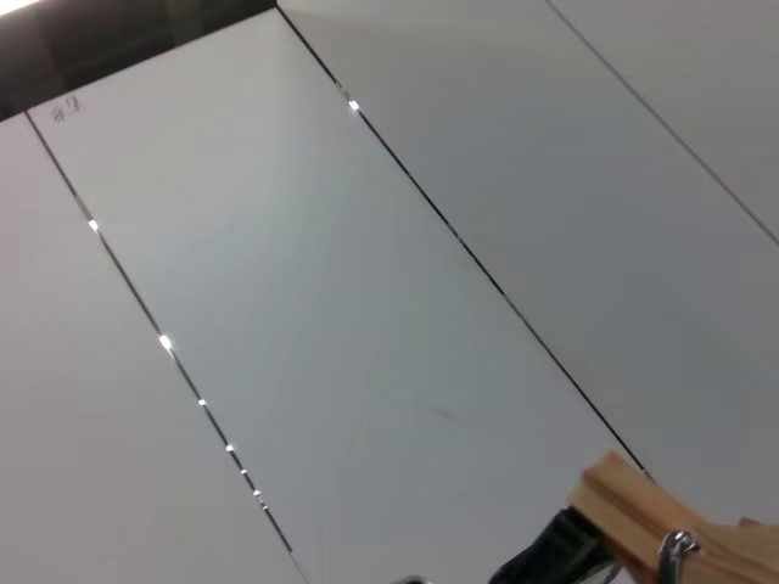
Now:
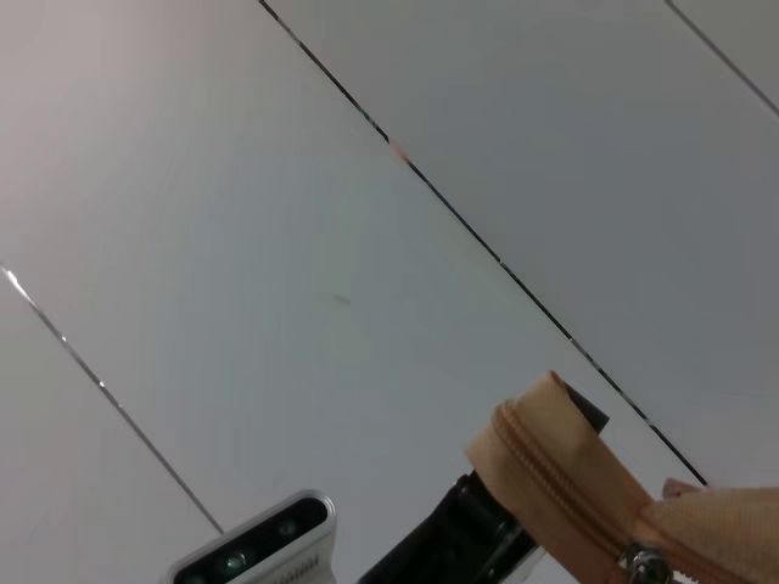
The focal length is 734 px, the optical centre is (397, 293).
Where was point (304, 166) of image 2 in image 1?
[421, 295]
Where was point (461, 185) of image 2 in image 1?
[553, 323]
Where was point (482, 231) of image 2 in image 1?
[568, 365]
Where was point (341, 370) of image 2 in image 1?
[437, 471]
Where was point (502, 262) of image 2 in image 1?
[584, 393]
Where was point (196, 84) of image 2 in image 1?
[341, 223]
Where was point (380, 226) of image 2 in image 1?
[479, 351]
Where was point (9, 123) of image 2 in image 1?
[192, 241]
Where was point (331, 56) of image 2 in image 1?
[451, 210]
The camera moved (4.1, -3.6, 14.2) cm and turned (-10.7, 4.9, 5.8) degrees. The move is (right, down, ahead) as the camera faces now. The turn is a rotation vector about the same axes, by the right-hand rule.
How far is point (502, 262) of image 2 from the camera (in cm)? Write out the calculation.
Match in image 1: (584, 393)
Lens distortion: small
Without the rotation = (584, 393) rotated by (10.7, -4.9, -5.8) degrees = (520, 239)
Shift in y = 239 - 262 = -23 px
Pixels from centre = 239 - 293 = -54 px
Depth = (focal length × move down - pixels from centre × move ahead) / shift = (734 × (-3.6) - (-54) × 14.2) / (-23) = (-2642.4 - (-766.8)) / (-23) = -1875.6 / (-23) = 81.5 cm
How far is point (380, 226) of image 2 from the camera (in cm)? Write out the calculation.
Match in image 1: (479, 351)
Lens distortion: small
Without the rotation = (479, 351) rotated by (10.7, -4.9, -5.8) degrees = (414, 208)
Shift in x = 414 - 380 = 34 px
Pixels from centre = 414 - 397 = 17 px
Depth = (focal length × move right - pixels from centre × move ahead) / shift = (734 × 4.1 - 17 × 14.2) / 34 = (3009.4 - 241.4) / 34 = 2768 / 34 = 81.4 cm
